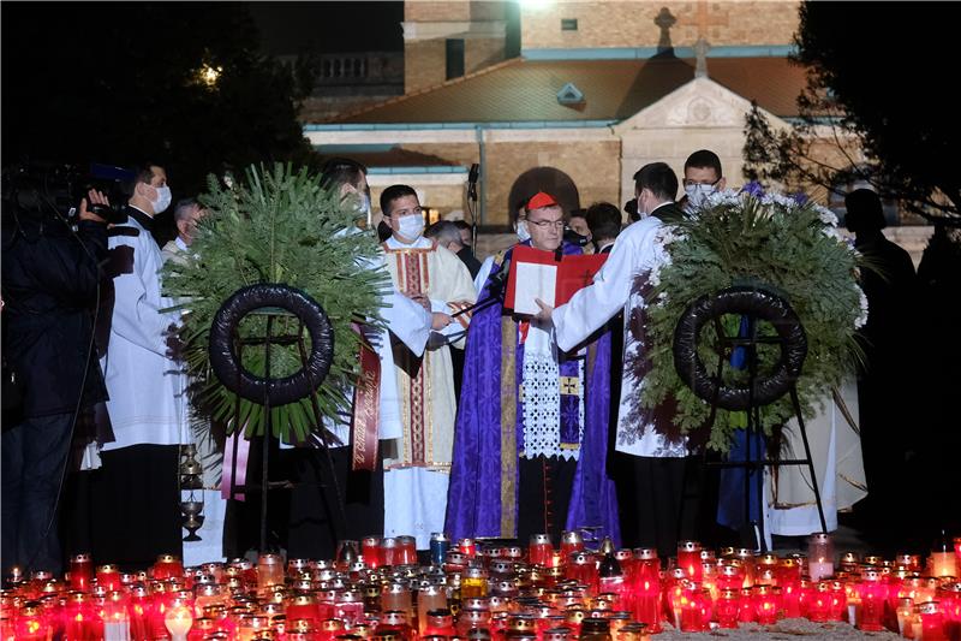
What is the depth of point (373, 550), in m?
8.242
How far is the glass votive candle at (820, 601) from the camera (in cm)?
760.2
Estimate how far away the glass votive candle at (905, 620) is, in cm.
708.2
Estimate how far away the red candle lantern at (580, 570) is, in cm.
768.0
